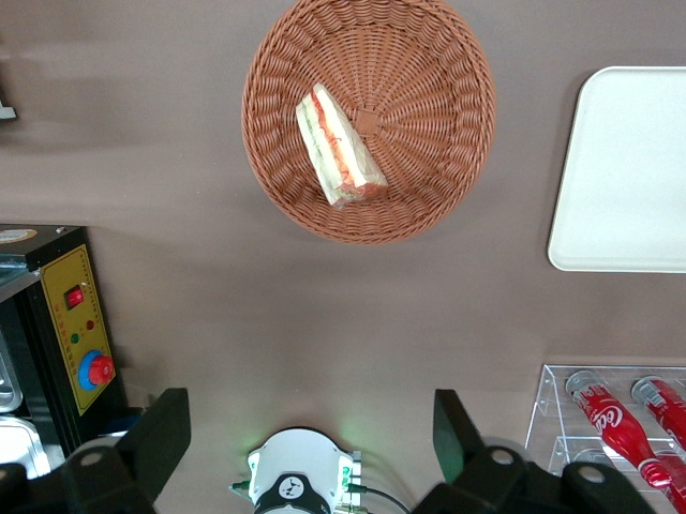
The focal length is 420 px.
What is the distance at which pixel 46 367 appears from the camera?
0.537 meters

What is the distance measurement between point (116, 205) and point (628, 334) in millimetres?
787

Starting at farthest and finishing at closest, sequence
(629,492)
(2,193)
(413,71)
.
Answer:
(2,193) → (413,71) → (629,492)

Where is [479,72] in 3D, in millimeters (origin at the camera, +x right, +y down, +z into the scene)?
(146, -207, 450)

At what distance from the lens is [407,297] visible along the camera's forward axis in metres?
0.626

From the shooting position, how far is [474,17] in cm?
48.4

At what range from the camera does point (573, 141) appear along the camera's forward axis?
53.1 cm

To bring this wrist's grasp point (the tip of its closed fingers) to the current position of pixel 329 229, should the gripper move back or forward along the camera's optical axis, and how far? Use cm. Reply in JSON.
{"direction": "forward", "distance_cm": 37.1}

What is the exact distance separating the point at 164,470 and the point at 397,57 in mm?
486

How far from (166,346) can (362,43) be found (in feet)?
1.753

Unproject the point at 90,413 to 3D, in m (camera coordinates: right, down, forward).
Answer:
(-0.380, 0.226, 0.615)

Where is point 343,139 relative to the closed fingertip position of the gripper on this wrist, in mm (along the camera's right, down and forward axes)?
(10, -186, 286)

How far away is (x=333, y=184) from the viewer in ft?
1.450

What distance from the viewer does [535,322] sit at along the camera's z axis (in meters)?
0.635

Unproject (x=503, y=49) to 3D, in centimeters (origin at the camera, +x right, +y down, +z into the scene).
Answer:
(18.9, -25.6, 49.6)

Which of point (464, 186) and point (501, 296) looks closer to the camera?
point (464, 186)

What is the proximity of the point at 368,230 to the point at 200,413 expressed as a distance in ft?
1.487

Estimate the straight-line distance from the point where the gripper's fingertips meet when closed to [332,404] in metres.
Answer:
0.575

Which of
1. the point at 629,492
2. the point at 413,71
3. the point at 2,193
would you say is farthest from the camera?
the point at 2,193

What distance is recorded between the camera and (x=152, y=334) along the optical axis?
2.179 ft

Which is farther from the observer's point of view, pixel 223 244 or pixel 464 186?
pixel 223 244

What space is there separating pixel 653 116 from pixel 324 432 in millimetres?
679

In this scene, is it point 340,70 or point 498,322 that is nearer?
point 340,70

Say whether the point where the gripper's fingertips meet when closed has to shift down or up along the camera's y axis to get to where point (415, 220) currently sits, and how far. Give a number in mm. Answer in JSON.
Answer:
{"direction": "up", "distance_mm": 107}

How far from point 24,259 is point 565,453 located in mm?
853

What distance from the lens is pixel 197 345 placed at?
66.9cm

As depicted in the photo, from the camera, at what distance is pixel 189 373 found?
0.691 metres
